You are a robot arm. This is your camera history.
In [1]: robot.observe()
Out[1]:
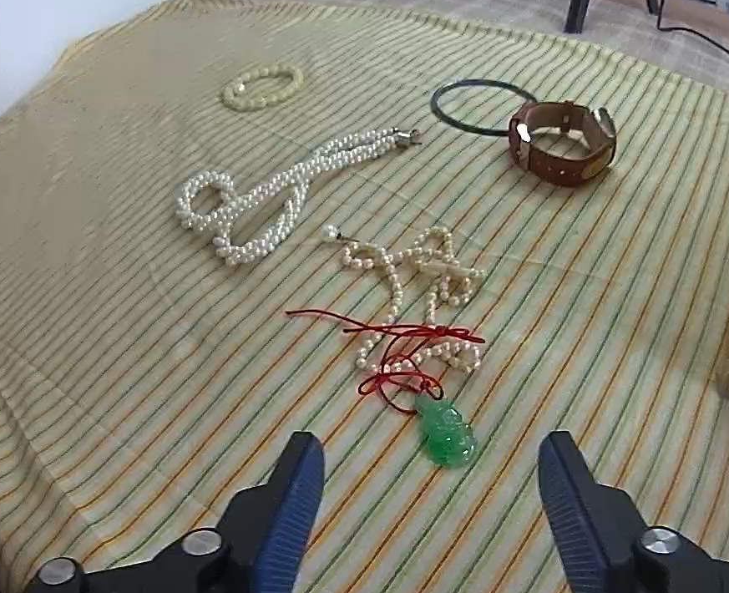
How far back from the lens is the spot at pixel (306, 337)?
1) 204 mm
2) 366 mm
1
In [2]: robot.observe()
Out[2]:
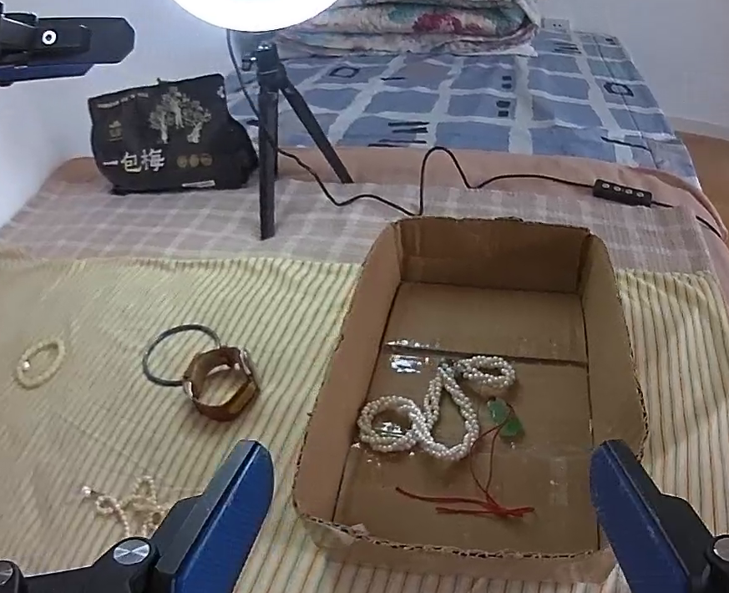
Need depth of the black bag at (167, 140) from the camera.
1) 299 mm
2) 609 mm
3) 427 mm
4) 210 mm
2
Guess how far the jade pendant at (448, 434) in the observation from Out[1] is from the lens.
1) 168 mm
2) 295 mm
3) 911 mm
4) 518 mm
1
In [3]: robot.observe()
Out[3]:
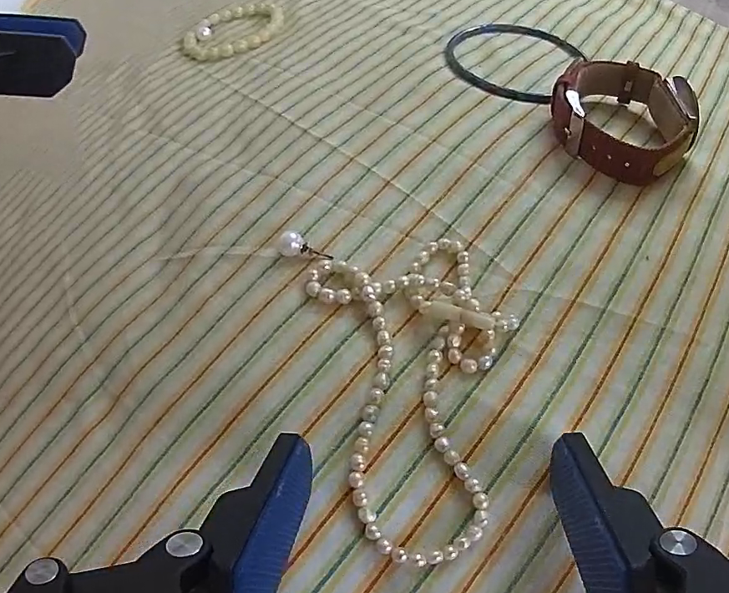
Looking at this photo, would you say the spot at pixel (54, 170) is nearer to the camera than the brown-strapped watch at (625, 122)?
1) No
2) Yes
1
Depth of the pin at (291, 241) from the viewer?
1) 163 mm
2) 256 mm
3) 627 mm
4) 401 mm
1
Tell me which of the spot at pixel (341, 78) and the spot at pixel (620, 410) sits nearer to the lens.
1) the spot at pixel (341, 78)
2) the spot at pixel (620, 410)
2
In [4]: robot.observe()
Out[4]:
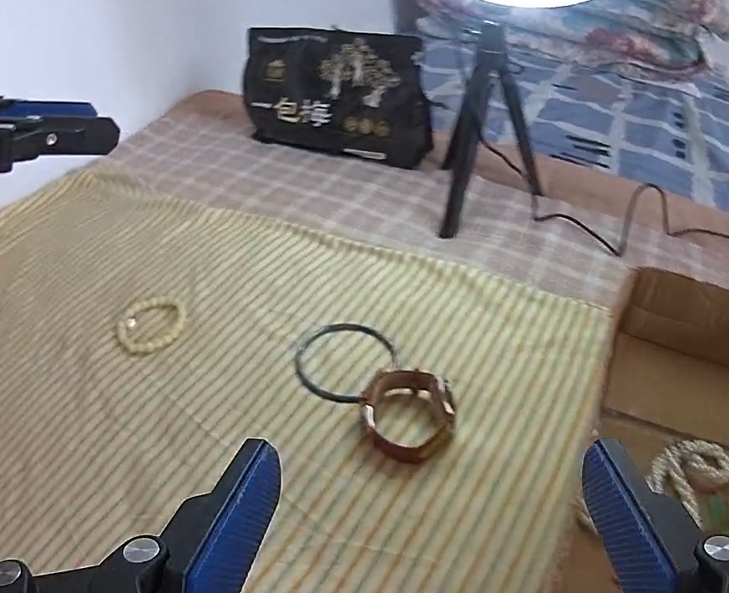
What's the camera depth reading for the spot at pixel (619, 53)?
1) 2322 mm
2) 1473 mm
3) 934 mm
3
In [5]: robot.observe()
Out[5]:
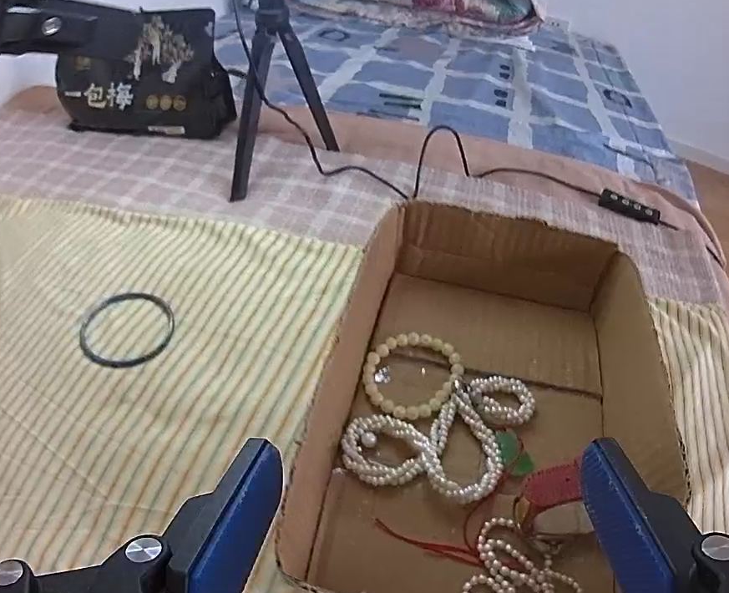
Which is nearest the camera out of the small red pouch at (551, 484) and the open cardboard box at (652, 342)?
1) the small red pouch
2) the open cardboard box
1
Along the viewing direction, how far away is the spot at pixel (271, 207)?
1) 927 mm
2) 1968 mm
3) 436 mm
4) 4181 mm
3
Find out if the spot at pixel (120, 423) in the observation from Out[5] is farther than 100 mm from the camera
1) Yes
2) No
1
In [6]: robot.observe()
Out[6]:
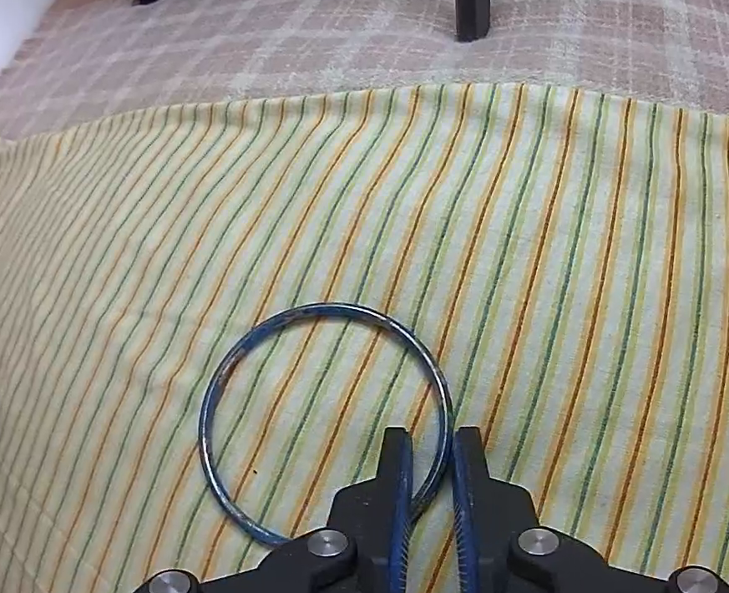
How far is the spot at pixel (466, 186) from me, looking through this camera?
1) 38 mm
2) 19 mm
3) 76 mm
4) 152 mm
4
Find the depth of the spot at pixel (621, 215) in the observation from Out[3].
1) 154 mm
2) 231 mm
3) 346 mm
1
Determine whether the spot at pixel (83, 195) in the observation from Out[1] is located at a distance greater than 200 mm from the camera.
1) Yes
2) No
1
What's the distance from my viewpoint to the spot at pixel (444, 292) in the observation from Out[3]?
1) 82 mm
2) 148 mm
2
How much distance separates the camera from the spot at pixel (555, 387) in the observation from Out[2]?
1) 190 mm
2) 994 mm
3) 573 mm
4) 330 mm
4
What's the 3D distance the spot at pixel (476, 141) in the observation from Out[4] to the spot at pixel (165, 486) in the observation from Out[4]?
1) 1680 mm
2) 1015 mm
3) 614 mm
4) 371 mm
4
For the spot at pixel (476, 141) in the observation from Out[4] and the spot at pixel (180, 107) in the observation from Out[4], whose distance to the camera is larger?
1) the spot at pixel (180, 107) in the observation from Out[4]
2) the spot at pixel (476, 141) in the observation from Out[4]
1
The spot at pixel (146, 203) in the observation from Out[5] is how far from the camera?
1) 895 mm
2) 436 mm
2
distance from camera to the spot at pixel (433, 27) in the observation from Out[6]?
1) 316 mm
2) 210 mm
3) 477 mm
2
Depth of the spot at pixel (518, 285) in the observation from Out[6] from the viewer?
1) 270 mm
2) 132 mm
2
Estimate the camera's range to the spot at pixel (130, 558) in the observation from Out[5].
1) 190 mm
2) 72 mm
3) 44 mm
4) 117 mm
2
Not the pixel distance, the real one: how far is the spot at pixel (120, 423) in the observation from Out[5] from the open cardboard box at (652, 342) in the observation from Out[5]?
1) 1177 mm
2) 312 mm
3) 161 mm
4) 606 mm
2
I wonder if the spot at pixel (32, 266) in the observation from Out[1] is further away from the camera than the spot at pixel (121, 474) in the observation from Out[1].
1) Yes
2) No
1
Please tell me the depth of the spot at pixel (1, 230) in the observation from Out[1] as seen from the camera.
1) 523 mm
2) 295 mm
2
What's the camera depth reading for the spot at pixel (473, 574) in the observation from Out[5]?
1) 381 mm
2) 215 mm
2
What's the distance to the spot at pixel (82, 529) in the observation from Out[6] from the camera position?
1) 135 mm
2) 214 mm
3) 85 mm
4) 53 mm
1
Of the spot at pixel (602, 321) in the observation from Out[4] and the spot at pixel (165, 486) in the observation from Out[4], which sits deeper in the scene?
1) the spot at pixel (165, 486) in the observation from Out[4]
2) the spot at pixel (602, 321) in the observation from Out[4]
2
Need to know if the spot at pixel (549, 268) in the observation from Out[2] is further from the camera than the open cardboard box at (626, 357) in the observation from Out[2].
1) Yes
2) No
1
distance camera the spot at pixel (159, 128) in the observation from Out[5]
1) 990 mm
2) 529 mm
2
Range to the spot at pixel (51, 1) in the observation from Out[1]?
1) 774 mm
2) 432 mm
2
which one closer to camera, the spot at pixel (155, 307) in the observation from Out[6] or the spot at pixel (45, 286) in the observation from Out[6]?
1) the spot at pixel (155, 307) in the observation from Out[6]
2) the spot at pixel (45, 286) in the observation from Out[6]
1
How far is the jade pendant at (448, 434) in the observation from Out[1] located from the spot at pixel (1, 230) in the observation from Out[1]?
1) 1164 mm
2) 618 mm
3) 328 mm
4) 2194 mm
3
